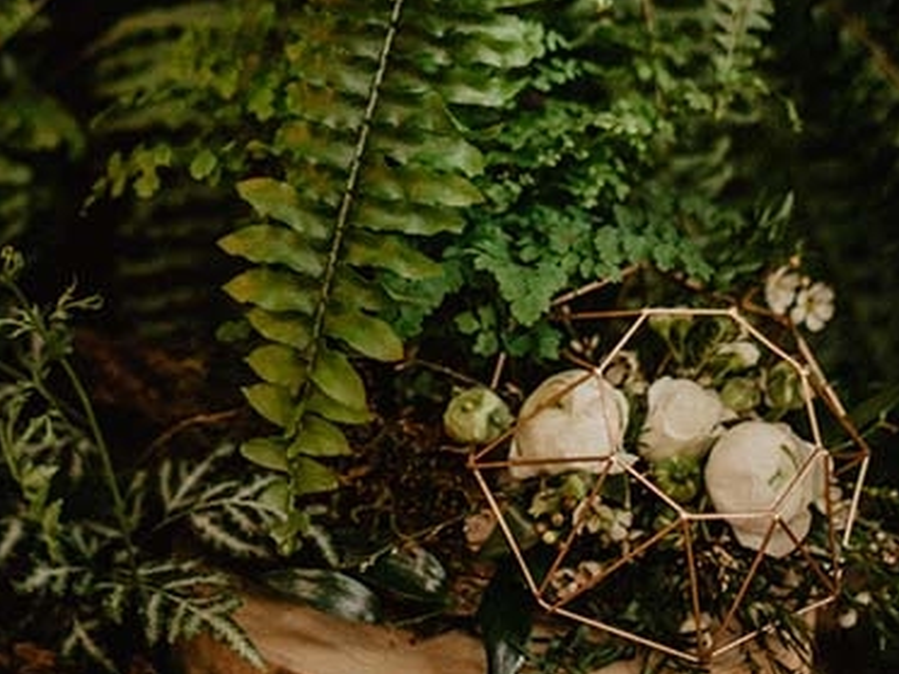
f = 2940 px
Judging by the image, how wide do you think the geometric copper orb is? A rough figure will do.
~14 centimeters
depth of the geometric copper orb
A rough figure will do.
~111 centimeters
